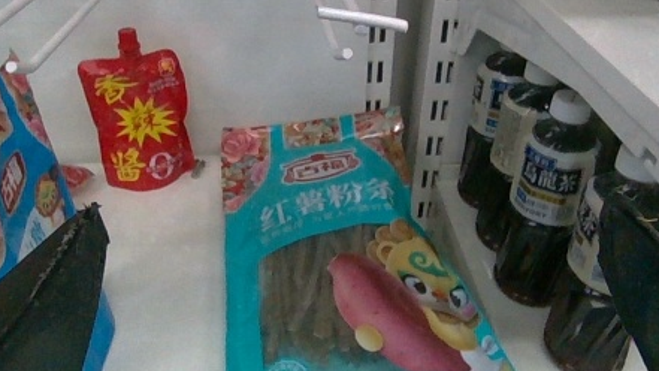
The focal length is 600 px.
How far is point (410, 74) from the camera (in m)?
0.704
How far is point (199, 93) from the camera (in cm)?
65.4
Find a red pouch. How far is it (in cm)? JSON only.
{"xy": [136, 92], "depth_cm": 59.2}
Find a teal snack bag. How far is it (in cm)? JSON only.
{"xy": [362, 338], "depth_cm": 41.7}
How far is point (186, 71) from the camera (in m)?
0.640
